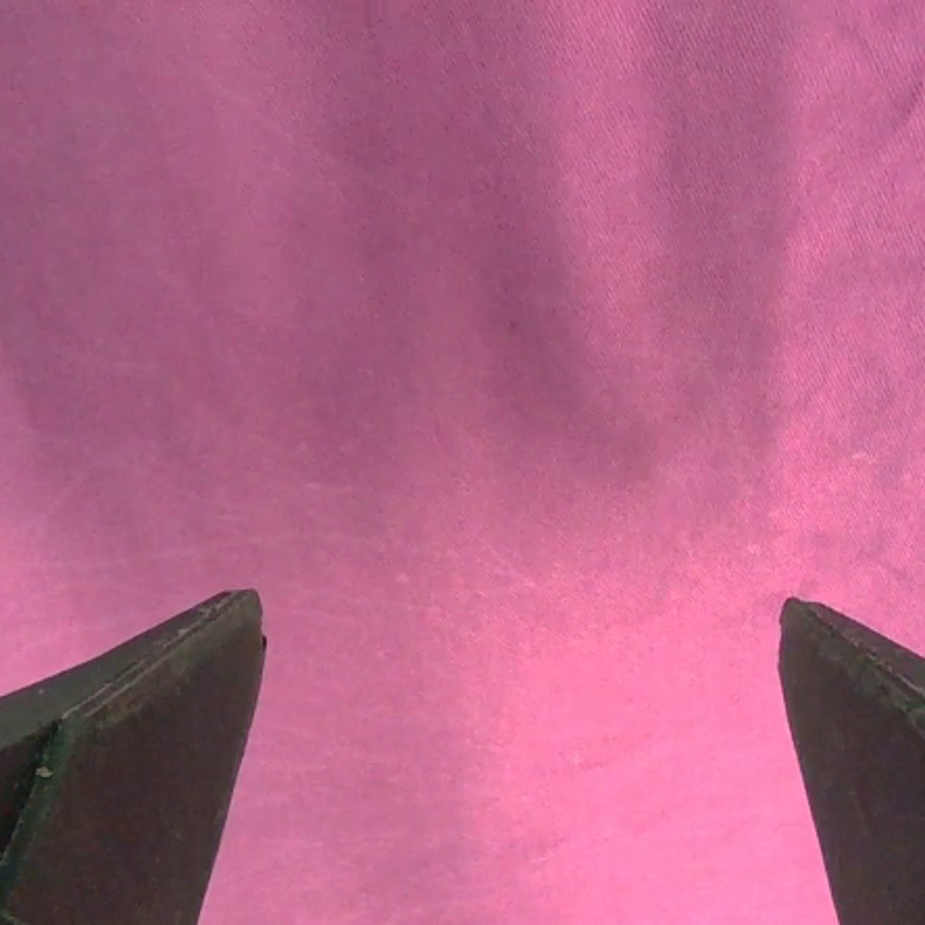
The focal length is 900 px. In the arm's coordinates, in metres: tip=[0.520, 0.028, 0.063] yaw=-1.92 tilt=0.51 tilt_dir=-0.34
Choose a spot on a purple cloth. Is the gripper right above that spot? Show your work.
Purple cloth: at (542, 328)
Going straight down, the gripper lands at: (521, 525)
Error right in the picture ≈ 0.004 m
Error up in the picture ≈ 0.041 m
Picture right, in the arm's axes = (cos(yaw), sin(yaw)) = (cos(-1.92), sin(-1.92)) = (-0.342, -0.940)
Picture up, in the arm's axes = (-sin(yaw), cos(yaw)) = (0.940, -0.342)
Move = error right × picture right + error up × picture up = 0.004 × (-0.342, -0.940) + 0.041 × (0.940, -0.342) = (0.037, -0.018) m
Goal = tip + move = (0.520, 0.028) + (0.037, -0.018) = (0.557, 0.010) m
Distance to move = √(0.037² + (-0.018)²) = 0.041 m
Lined up (within 0.02 m)? 0.041 ≥ 0.02, so no
